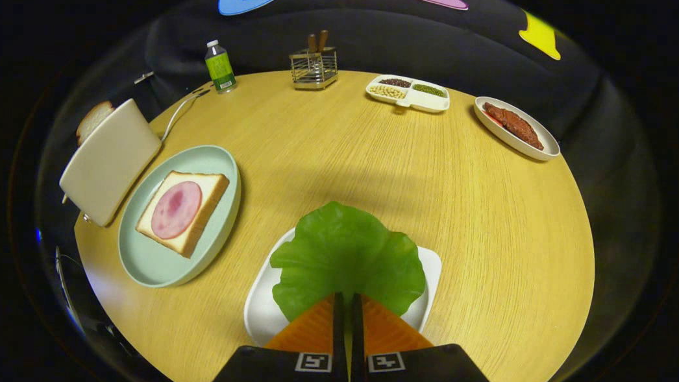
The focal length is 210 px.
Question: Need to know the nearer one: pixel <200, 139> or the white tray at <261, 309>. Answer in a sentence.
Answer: In this photo, of pixel <200, 139> and the white tray at <261, 309>, the one closer to the camera is the white tray at <261, 309>.

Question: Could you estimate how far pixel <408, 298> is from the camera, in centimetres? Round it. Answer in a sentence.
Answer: Looking through the camera, pixel <408, 298> is about 13 centimetres away.

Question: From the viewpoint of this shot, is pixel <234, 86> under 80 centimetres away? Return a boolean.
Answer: True

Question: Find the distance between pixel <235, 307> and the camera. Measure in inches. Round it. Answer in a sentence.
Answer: In this image, the depth of pixel <235, 307> is roughly 6 inches.

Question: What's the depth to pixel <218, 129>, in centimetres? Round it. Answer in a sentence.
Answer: In camera coordinates, pixel <218, 129> has a depth of 35 centimetres.

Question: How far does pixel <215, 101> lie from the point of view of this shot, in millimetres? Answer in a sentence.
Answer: Seen from the camera, pixel <215, 101> lies at a depth of 453 millimetres.

